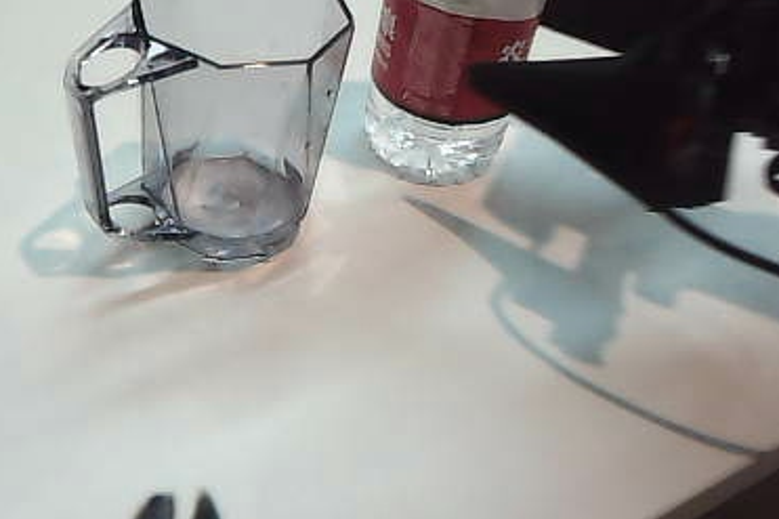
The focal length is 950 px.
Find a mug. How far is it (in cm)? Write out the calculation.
Pixel: (236, 38)
Endpoints: (70, 61), (327, 132)
Apparent size = √((327 - 70)² + (132 - 61)²) = 267 px
Physical size ≈ 9.8 cm
Depth = focal length · physical size / apparent size = 950 · 9.8 / 267 = 34.9 cm
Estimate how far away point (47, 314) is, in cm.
36.3
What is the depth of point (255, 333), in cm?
36.3
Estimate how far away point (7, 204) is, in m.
0.407
